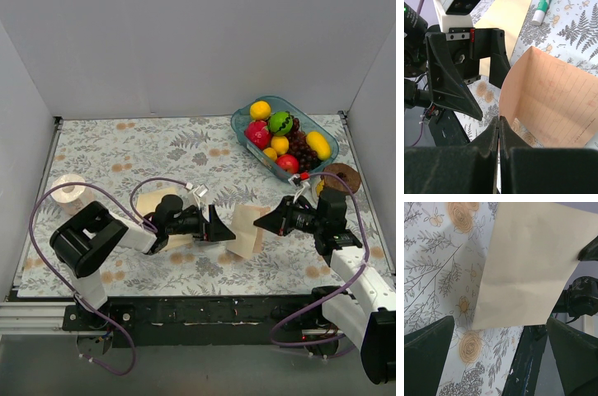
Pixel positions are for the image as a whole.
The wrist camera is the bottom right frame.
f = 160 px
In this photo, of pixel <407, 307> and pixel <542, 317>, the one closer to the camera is pixel <407, 307>.
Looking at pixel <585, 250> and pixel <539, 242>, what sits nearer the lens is pixel <539, 242>.
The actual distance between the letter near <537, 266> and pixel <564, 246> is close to 2.8 centimeters.
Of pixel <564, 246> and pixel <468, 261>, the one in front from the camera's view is pixel <564, 246>.
